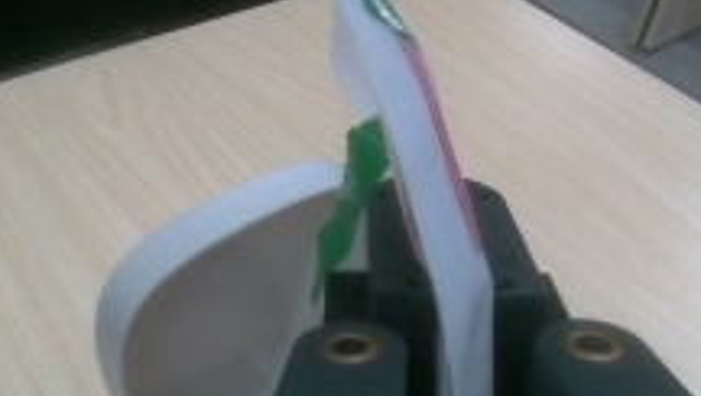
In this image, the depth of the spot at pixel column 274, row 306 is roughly 0.171 m.
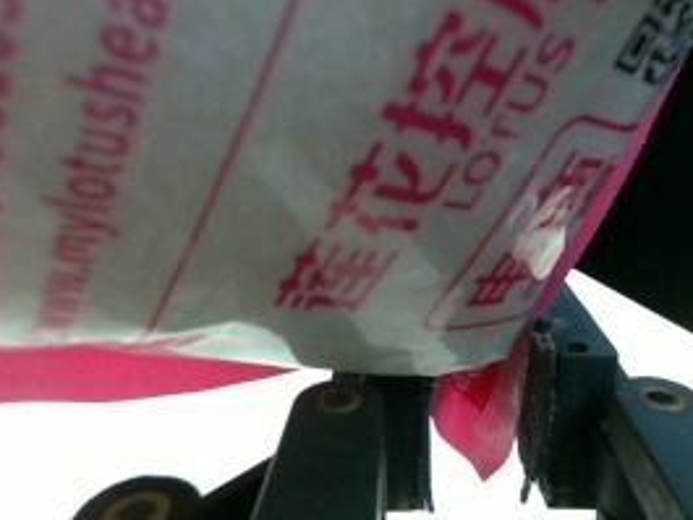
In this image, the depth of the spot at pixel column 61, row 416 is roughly 0.184 m.
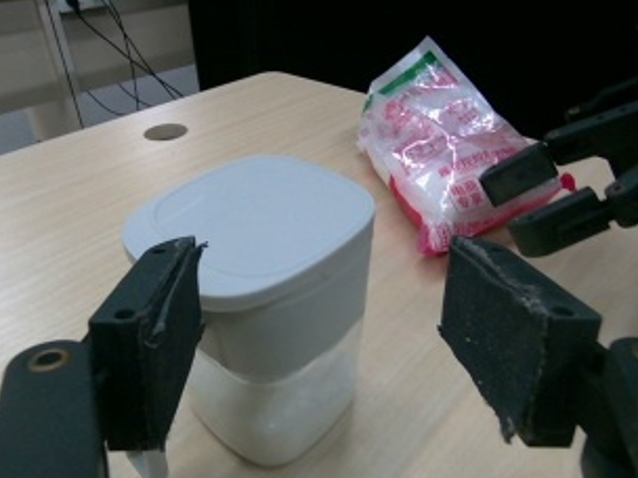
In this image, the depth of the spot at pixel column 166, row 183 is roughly 0.412 m.
